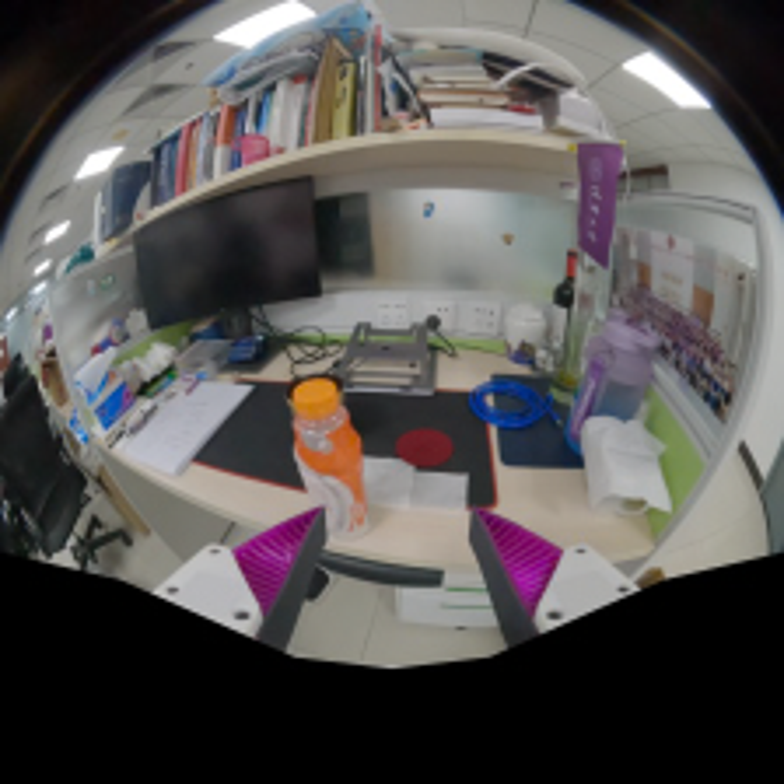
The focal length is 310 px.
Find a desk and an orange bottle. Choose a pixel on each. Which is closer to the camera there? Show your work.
Desk: at (421, 526), depth ≈ 36.1 cm
Orange bottle: at (327, 449), depth ≈ 27.0 cm
Comparison: 27.0 < 36.1
Closer: orange bottle
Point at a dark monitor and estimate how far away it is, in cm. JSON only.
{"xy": [232, 253], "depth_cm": 62.3}
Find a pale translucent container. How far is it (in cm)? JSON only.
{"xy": [621, 362], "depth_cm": 30.3}
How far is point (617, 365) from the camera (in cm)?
30.7
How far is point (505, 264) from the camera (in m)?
0.656
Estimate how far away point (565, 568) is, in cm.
7.5
